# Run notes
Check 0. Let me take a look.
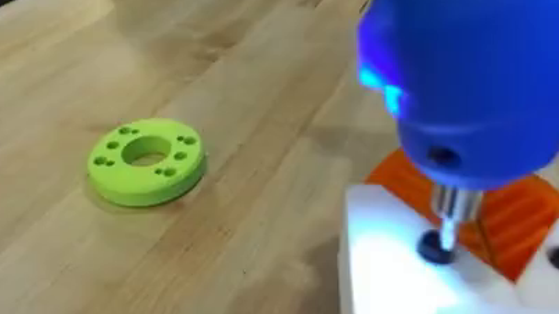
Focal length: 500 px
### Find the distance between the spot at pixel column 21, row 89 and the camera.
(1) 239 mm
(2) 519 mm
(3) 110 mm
(2)

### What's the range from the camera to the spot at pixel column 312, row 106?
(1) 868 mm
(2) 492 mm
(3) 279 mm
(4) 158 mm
(2)

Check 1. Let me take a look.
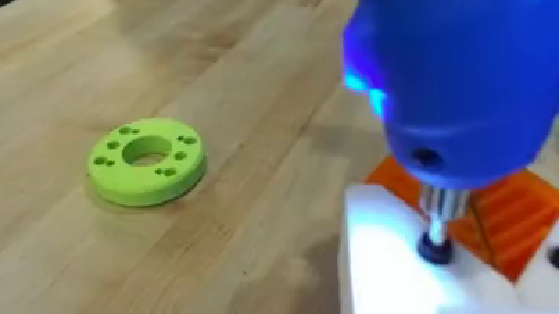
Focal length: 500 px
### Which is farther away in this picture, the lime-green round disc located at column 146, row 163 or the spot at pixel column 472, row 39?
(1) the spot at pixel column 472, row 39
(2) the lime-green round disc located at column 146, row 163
(2)

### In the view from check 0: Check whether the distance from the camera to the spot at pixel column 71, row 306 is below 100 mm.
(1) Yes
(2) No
(2)

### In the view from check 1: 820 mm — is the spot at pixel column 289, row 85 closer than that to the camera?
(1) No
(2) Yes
(2)

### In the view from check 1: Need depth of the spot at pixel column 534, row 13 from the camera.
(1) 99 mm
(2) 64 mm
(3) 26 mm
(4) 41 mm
(1)

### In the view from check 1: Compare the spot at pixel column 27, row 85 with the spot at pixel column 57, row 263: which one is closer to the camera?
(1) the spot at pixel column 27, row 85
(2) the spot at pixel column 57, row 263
(2)

